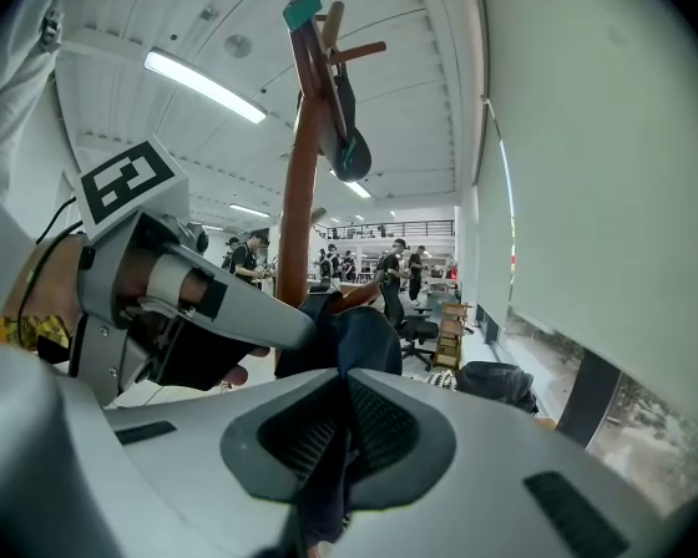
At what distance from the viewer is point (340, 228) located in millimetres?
4629

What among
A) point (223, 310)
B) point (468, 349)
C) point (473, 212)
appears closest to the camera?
point (223, 310)

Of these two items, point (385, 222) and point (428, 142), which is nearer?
point (428, 142)

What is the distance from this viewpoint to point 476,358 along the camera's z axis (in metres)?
1.414

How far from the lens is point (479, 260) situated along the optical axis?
7.585 ft

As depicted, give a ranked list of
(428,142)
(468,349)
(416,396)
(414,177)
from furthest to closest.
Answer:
1. (414,177)
2. (428,142)
3. (468,349)
4. (416,396)

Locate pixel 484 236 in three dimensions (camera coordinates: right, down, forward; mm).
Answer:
(1643, -522, 1995)

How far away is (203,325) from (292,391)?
6.3 cm

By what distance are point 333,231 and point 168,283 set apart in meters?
4.737

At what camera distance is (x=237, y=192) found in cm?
376.9

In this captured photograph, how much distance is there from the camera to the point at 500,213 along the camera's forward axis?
1286 millimetres

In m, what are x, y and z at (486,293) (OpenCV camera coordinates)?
(1.451, 0.149, 1.743)

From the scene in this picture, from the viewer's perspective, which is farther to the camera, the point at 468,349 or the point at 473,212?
the point at 473,212

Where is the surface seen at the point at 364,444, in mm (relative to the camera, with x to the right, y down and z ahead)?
(9, 88, 81)

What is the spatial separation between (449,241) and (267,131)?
14.270 feet

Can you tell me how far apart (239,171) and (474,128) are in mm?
3647

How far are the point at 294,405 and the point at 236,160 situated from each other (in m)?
3.708

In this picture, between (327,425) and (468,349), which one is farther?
(468,349)

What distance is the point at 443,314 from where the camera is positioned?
225.5 cm

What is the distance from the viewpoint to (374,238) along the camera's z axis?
445.8 centimetres

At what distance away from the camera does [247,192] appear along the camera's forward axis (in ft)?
12.518

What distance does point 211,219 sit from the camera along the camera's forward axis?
484.7 centimetres

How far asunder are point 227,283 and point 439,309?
2.735 m
